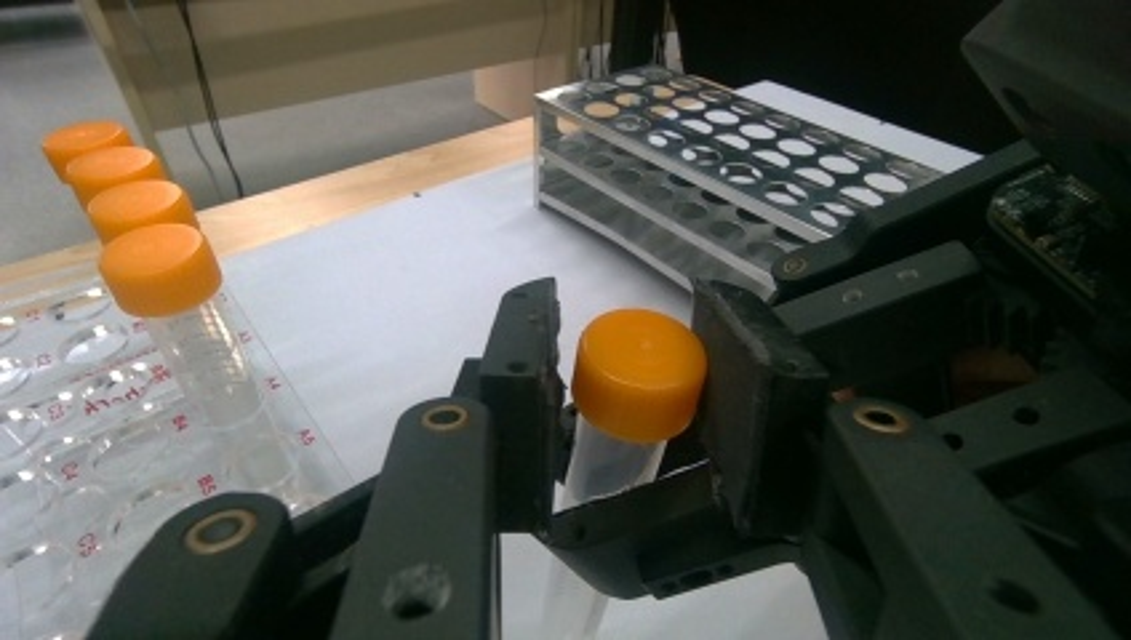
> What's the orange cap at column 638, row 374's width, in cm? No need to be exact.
About 2 cm
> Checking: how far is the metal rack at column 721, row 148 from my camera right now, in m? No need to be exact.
About 0.29 m
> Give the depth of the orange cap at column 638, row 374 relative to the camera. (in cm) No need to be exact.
About 9 cm
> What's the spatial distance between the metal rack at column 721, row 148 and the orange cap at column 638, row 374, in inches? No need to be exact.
About 9 in
